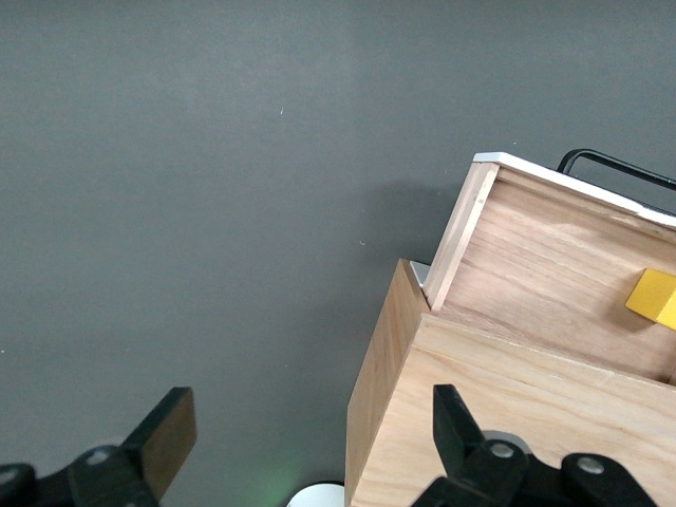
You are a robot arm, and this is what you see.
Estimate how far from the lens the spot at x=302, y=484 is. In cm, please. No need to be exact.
Somewhere near 69 cm.
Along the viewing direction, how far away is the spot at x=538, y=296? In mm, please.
The spot at x=538, y=296 sits about 458 mm away.
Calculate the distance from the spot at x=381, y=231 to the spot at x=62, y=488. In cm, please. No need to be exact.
Best guess: 49 cm.
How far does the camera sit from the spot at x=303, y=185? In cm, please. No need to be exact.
56 cm, roughly.
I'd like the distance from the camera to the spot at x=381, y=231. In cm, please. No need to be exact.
Around 57 cm.
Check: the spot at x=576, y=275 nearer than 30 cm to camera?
No
